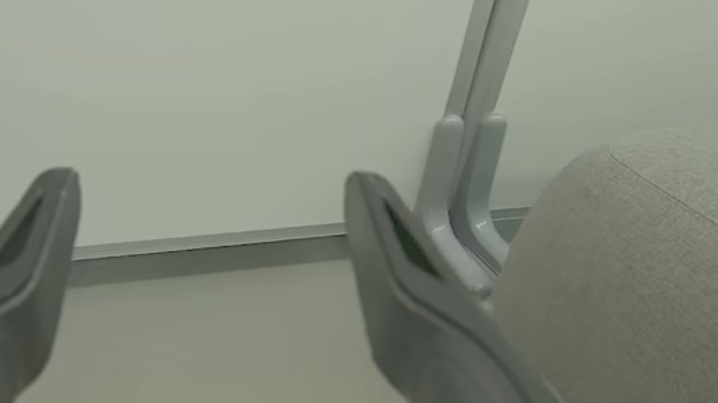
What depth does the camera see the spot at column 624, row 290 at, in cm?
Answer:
Around 60.4 centimetres
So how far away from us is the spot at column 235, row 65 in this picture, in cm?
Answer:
Around 72.5 centimetres
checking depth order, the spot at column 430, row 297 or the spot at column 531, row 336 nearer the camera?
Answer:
The spot at column 430, row 297
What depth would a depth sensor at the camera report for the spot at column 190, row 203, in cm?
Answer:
Around 79.5 centimetres
